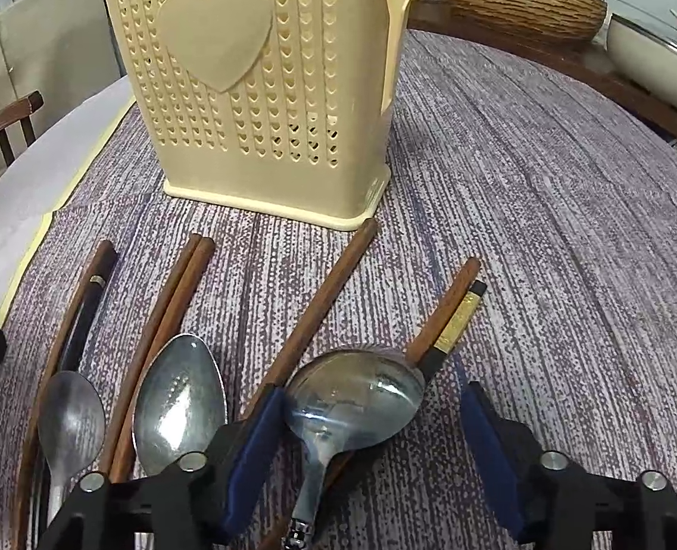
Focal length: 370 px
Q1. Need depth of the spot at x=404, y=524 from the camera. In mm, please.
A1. 96 millimeters

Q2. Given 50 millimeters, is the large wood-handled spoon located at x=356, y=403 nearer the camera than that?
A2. No

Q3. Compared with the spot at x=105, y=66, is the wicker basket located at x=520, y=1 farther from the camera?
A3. No

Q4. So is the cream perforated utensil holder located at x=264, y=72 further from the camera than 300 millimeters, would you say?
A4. No

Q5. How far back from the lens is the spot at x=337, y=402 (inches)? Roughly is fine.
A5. 4 inches

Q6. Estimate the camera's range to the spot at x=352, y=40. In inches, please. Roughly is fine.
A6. 4 inches

